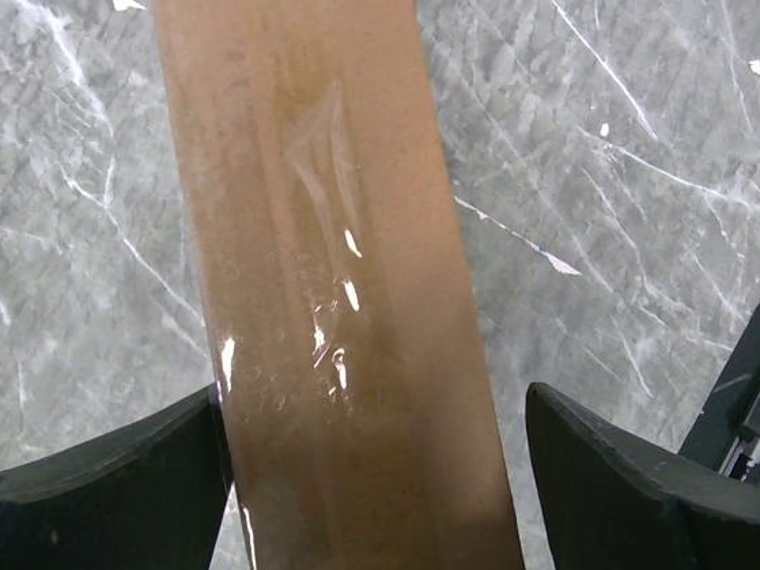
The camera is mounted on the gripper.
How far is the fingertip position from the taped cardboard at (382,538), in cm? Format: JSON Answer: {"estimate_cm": 4.3}
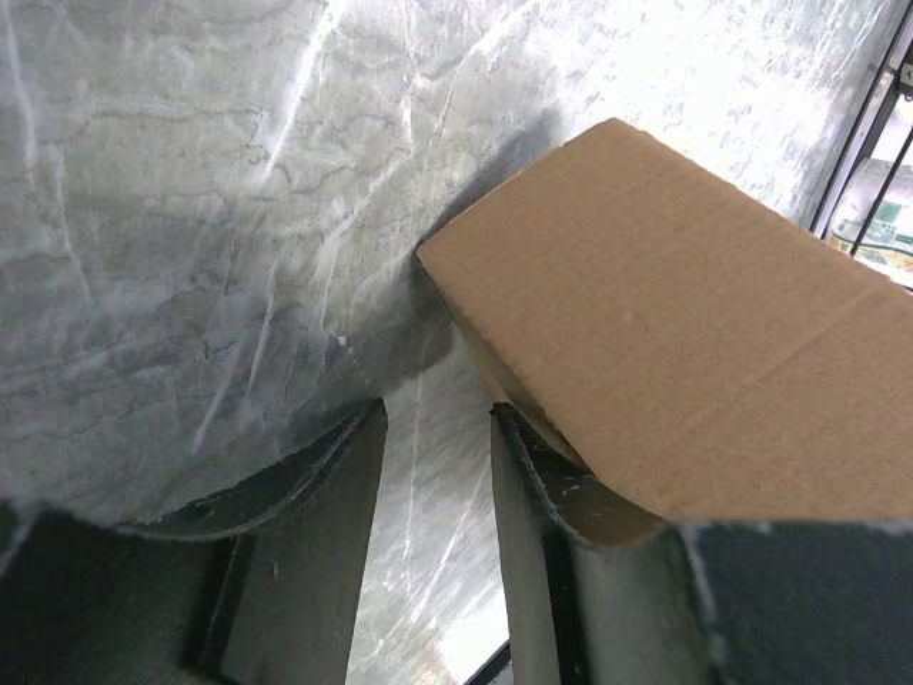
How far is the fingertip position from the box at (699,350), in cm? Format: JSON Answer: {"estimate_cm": 7.0}
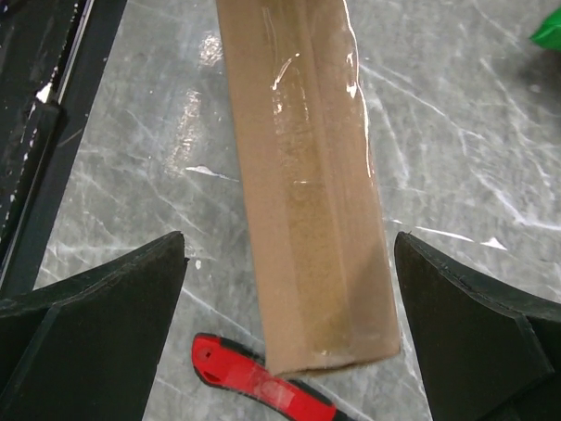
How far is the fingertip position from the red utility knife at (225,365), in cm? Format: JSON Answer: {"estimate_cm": 21.3}
